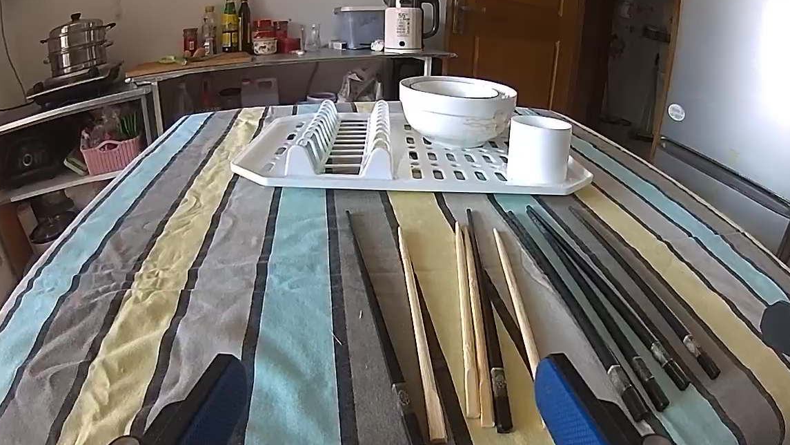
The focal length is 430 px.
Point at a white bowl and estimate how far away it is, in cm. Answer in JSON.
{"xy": [460, 113], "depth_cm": 47.6}
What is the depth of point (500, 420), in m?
0.183
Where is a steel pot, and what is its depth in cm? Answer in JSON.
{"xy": [77, 45], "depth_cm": 105.0}
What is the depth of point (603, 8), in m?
2.789
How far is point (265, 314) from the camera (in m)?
0.250
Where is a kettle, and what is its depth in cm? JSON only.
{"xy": [406, 32], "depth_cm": 142.6}
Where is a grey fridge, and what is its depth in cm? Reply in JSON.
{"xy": [733, 57], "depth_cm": 74.4}
